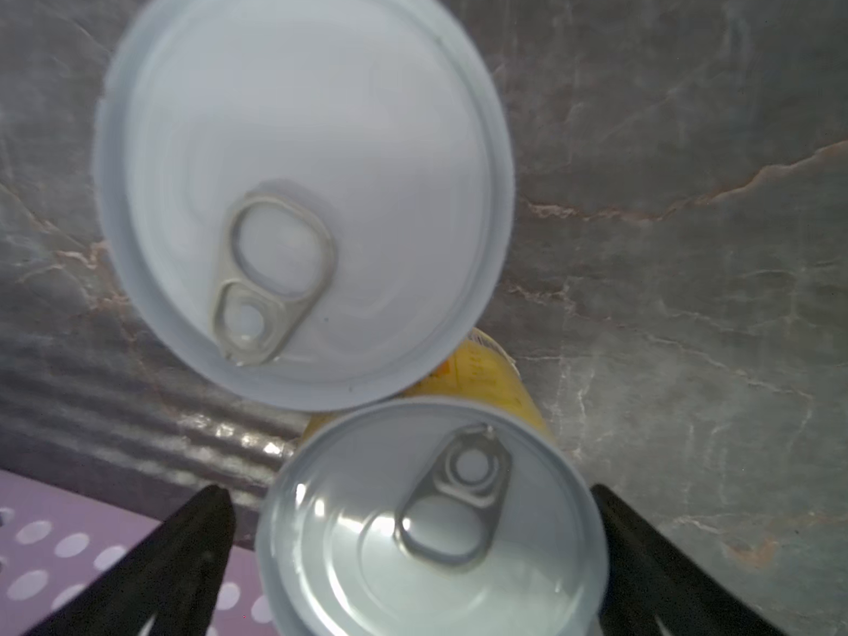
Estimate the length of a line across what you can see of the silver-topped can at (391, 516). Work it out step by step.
True span ≈ 7.1 cm
Endpoints: (261, 516), (599, 516)
Span in pixels = 599 - 261 = 338 px
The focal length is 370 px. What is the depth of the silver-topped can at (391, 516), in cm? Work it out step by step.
Distance = focal length * true span / span in pixels = 370 * 7.1 / 338 = 7.8 cm
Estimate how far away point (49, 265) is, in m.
0.14
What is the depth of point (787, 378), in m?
0.13
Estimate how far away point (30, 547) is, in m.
0.13
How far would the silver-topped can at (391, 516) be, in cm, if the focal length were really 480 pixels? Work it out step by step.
Distance = focal length * true span / span in pixels = 480 * 7.1 / 338 = 10.1 cm
